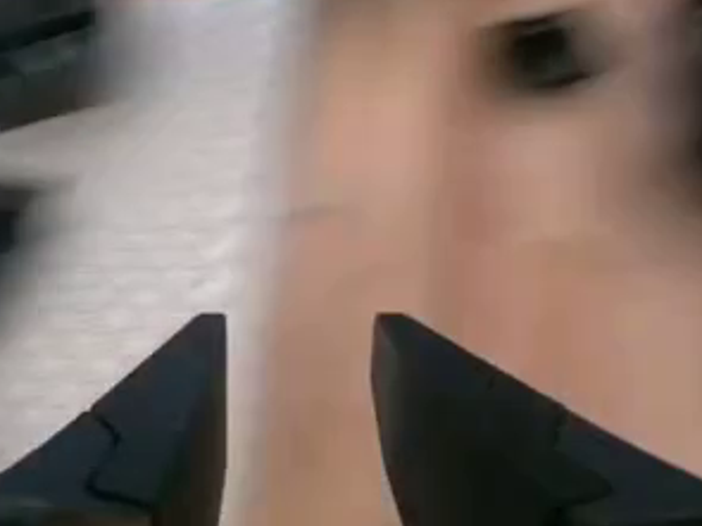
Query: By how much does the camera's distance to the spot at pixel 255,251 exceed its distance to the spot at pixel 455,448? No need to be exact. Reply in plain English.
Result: My estimate is 152 mm.
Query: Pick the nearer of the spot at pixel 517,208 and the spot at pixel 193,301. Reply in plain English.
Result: Should be the spot at pixel 193,301.
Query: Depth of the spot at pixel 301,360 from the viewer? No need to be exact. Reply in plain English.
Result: I'd estimate 367 mm.
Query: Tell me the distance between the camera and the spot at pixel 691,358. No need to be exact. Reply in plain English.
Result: It's 353 mm away.
